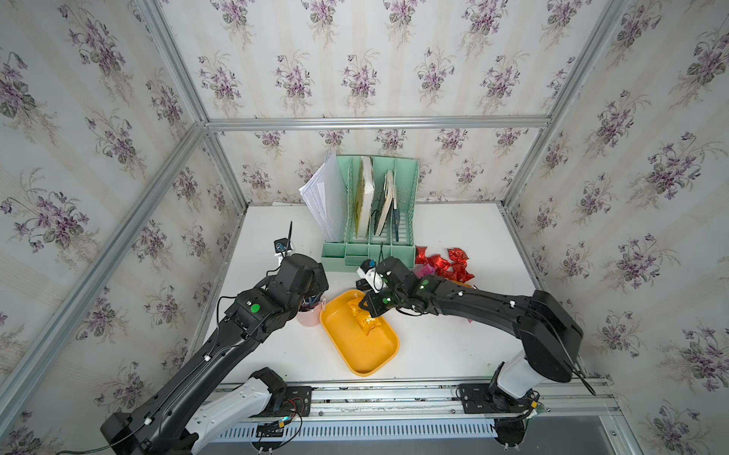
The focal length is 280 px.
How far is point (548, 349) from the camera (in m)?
0.432
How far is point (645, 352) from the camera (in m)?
0.684
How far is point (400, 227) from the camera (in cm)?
115.9
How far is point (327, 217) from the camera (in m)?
0.961
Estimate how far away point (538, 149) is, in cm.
104.4
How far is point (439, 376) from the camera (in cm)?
79.5
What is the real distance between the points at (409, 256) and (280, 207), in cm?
62.4
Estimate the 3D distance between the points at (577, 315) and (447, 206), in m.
0.613
